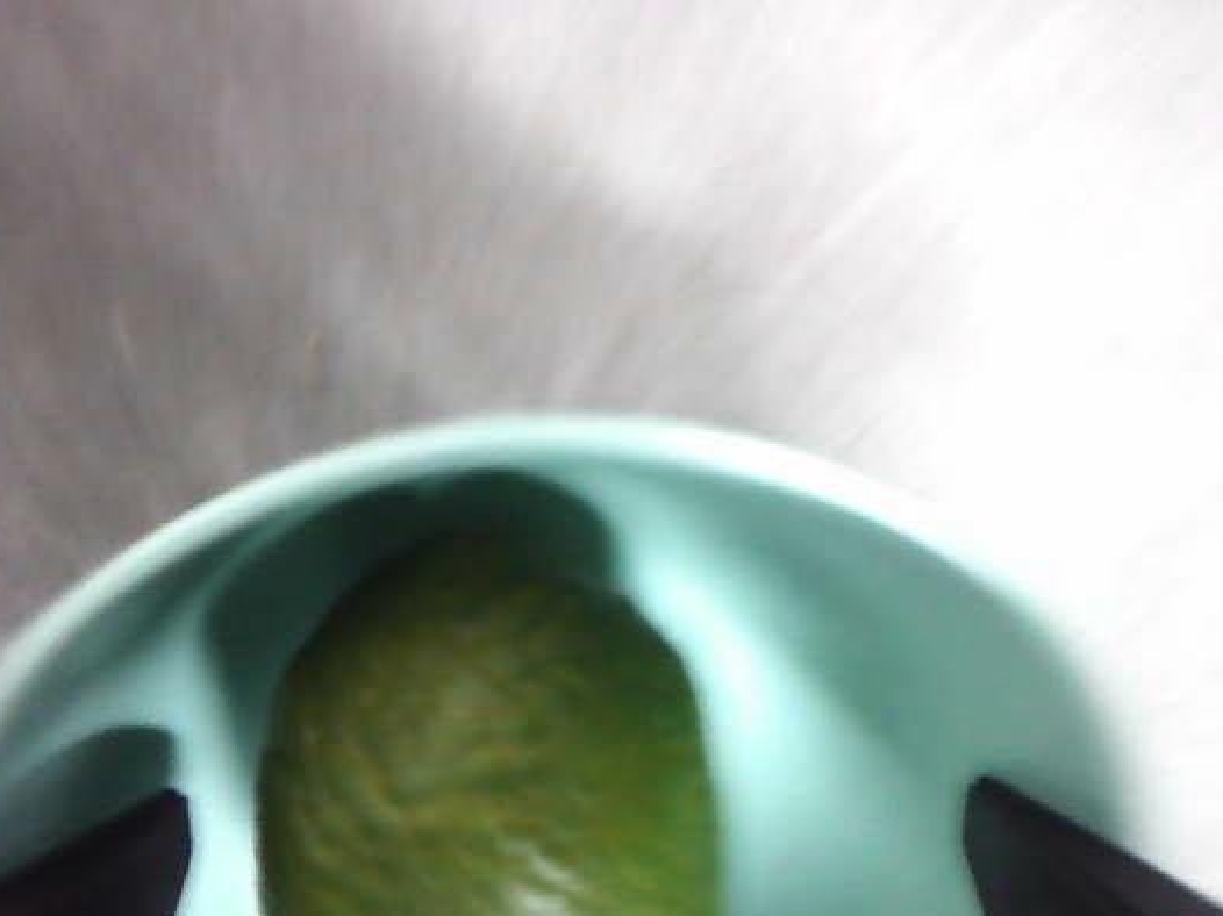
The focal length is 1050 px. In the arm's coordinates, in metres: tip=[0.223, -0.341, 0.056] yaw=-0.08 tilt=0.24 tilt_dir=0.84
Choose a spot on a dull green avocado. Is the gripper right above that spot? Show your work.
Dull green avocado: at (491, 863)
Where the gripper would land: (591, 812)
Gap right in the image ≈ -0.013 m
Gap up in the image ≈ 0.003 m
Image right, in the arm's axes = (cos(yaw), sin(yaw)) = (cos(-0.08), sin(-0.08)) = (0.997, -0.080)
Image up, in the arm's axes = (-sin(yaw), cos(yaw)) = (0.080, 0.997)
Move = gap right * image right + gap up * image up = -0.013 * (0.997, -0.080) + 0.003 * (0.080, 0.997) = (-0.013, 0.004) m
Target = tip + move = (0.223, -0.341) + (-0.013, 0.004) = (0.210, -0.337) m
Distance to move = sqrt((-0.013)^2 + 0.004^2) = 0.014 m
Lined up (within 0.02 m)? 0.014 < 0.02, so yes
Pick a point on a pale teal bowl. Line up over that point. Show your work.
Pale teal bowl: at (845, 700)
Where the gripper would land: (591, 812)
Gap right in the image ≈ 0.039 m
Gap up in the image ≈ 0.006 m
Image right, in the arm's axes = (cos(yaw), sin(yaw)) = (cos(-0.08), sin(-0.08)) = (0.997, -0.080)
Image up, in the arm's axes = (-sin(yaw), cos(yaw)) = (0.080, 0.997)
Move = gap right * image right + gap up * image up = 0.039 * (0.997, -0.080) + 0.006 * (0.080, 0.997) = (0.039, 0.003) m
Target = tip + move = (0.223, -0.341) + (0.039, 0.003) = (0.262, -0.338) m
Distance to move = sqrt(0.039^2 + 0.003^2) = 0.039 m
Lined up to begin with (within 0.02 m)? 0.039 >= 0.02, so no
